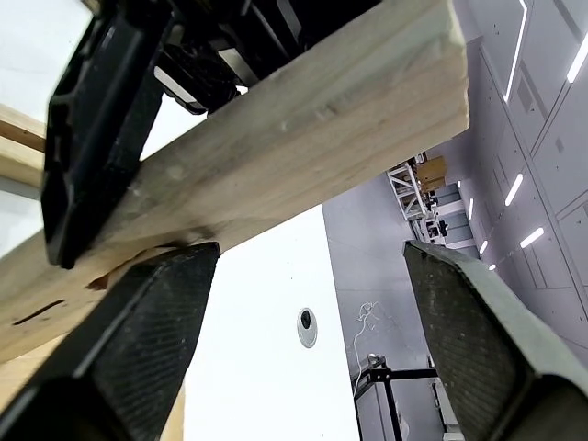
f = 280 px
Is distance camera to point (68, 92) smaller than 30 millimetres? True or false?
false
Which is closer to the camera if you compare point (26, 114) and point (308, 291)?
point (26, 114)
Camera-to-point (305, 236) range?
502 millimetres
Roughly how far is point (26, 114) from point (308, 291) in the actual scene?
378 millimetres
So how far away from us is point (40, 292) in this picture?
91 millimetres
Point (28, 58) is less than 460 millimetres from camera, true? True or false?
true
